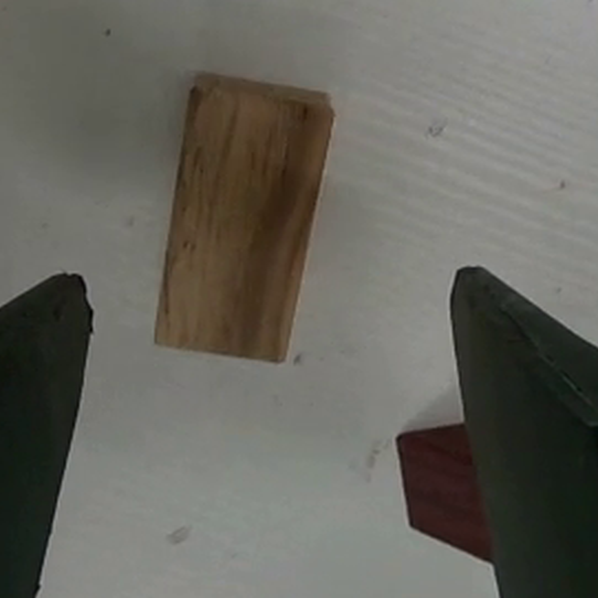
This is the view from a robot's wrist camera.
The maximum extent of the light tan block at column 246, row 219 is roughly 6cm.
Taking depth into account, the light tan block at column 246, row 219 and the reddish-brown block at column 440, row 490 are 9cm apart.
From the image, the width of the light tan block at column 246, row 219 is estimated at 3cm.
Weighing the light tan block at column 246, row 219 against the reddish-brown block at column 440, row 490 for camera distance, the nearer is the light tan block.
